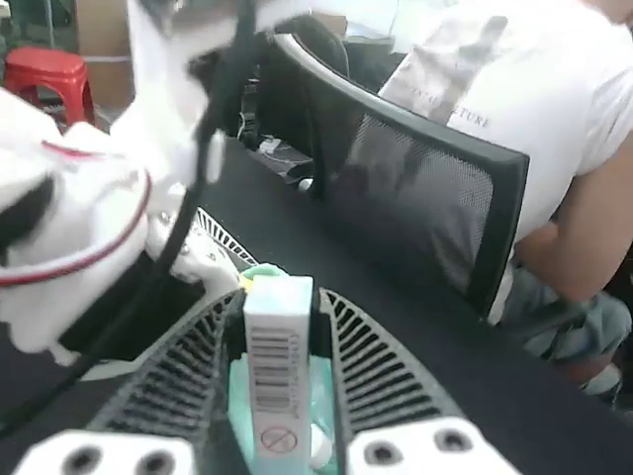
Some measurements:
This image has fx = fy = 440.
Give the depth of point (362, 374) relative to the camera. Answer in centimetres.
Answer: 9.4 centimetres.
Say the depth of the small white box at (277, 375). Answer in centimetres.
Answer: Maybe 12.7 centimetres.
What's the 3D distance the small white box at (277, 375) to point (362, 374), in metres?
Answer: approx 0.040 metres
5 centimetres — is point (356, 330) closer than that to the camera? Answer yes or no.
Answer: No
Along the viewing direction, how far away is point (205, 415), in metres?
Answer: Its depth is about 0.085 metres.
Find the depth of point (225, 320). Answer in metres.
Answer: Estimated at 0.114 metres.
